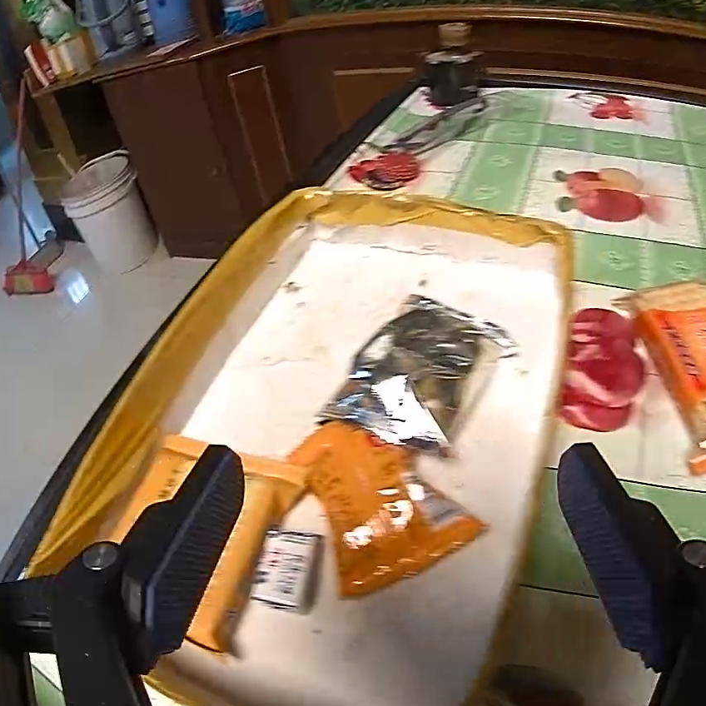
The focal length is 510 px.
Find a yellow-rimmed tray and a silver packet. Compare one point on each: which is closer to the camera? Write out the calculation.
Yellow-rimmed tray: at (362, 688), depth ≈ 15.9 cm
Silver packet: at (413, 384), depth ≈ 23.0 cm
Comparison: 15.9 < 23.0
Answer: yellow-rimmed tray
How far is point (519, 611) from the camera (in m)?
0.177
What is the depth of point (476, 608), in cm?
17.9
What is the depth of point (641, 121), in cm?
48.2
